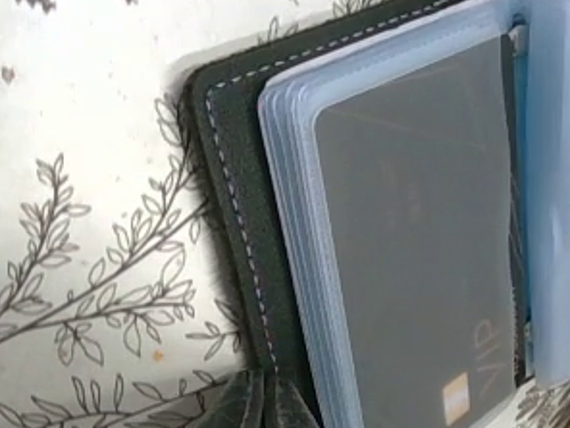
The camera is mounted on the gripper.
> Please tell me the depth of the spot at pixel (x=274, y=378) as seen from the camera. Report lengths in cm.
14.2
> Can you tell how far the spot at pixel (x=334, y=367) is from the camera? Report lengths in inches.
5.6
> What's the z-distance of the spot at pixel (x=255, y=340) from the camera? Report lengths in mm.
140
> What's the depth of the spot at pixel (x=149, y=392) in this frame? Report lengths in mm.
135
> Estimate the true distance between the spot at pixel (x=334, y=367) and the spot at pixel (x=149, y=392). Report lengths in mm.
35
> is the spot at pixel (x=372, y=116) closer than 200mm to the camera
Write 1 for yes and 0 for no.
1
